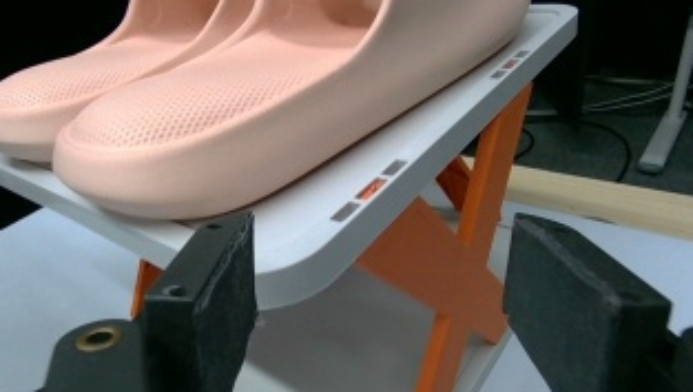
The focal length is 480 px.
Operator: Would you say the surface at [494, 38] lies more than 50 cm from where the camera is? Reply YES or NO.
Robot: NO
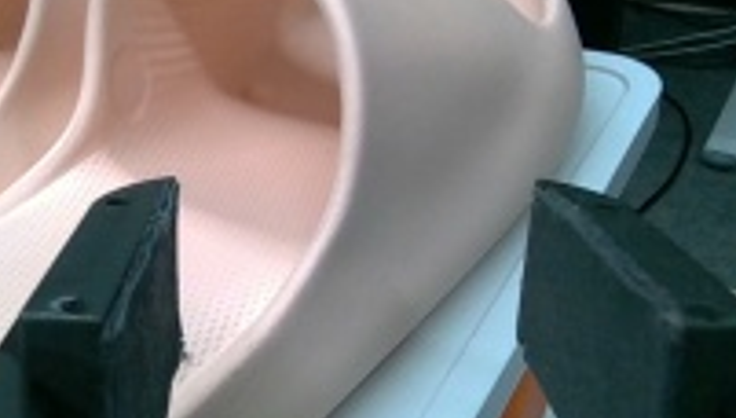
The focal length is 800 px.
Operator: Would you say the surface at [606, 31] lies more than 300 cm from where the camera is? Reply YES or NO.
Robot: NO
